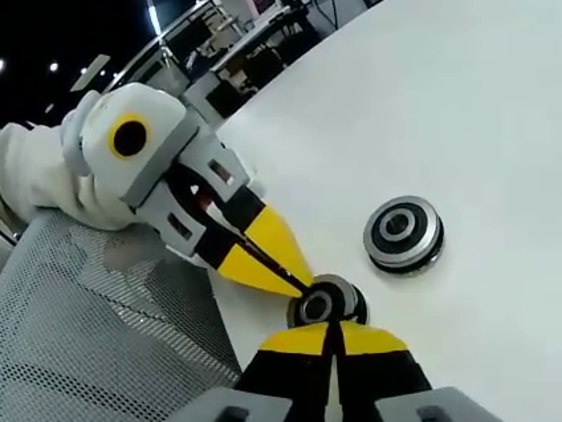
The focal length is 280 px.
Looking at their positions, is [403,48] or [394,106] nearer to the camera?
[394,106]

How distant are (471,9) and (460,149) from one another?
1.048ft

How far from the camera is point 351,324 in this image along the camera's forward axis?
10.6 centimetres

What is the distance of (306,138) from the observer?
0.297 meters

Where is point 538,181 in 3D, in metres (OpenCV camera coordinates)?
(0.139, -0.014, 0.104)

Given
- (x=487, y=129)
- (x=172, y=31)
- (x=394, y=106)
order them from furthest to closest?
(x=172, y=31), (x=394, y=106), (x=487, y=129)

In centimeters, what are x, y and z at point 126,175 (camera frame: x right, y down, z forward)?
(-10.3, -2.1, 16.5)

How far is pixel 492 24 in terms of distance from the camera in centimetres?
21.1

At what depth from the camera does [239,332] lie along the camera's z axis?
0.614 feet

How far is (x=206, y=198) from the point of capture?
8.49 inches

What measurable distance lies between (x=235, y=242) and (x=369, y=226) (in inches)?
2.98

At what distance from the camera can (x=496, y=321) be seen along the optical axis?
0.088 metres

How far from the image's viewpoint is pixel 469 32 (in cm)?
23.0

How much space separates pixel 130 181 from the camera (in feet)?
0.555

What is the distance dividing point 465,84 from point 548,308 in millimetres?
198

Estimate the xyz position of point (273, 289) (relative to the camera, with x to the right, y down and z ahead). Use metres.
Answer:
(-0.005, 0.043, 0.148)

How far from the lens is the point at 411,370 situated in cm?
6.5

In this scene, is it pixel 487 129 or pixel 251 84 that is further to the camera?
pixel 251 84

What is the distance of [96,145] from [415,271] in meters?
0.197

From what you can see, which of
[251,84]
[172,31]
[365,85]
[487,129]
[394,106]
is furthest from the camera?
[172,31]

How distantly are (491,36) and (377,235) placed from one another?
27.7 cm

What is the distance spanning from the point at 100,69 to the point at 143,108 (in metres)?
6.128
